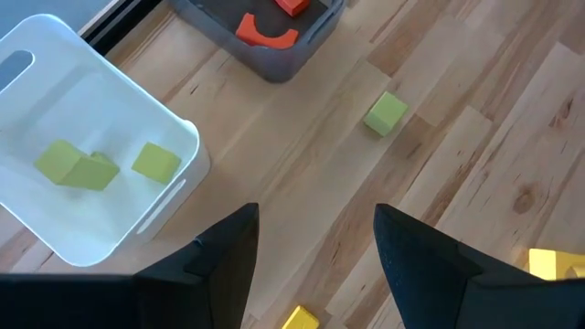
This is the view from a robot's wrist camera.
To get the white bin seen at [71, 100] to the position of the light green cube seen at [387, 112], move it in camera terms 13.2 inches to the right, 0.6 inches down and 0.4 inches back.
Increasing the gripper's distance from the light green block seen at [157, 163] requires a lateral move to the right.
the on-screen vertical direction for getting the white bin seen at [71, 100] to the light green block seen at [157, 163] is down
